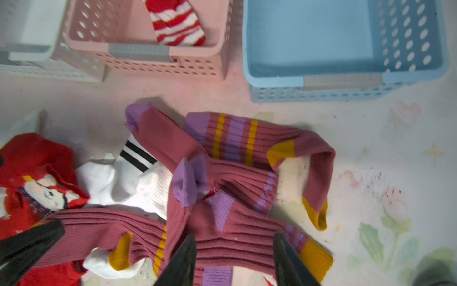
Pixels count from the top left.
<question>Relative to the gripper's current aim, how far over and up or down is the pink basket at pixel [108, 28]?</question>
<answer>20 cm left / 13 cm up</answer>
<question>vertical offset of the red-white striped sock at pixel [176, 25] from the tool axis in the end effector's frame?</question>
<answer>14 cm up</answer>
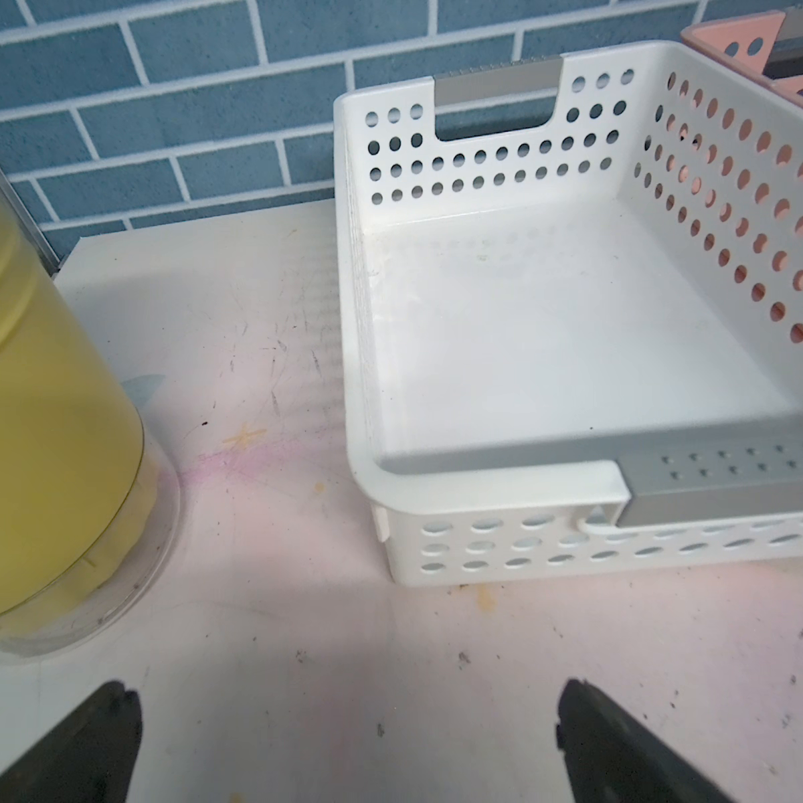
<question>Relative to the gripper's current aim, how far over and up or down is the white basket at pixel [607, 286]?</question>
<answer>16 cm right / 4 cm up</answer>
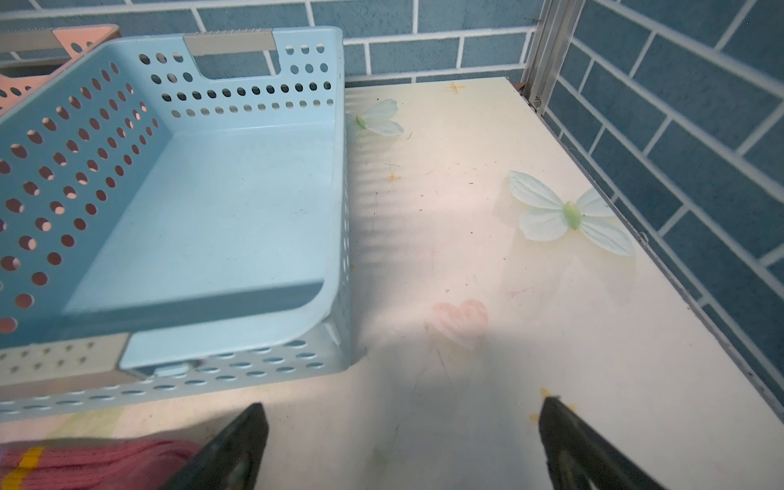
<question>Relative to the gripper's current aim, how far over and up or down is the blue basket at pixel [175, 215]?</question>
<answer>19 cm left / 1 cm up</answer>
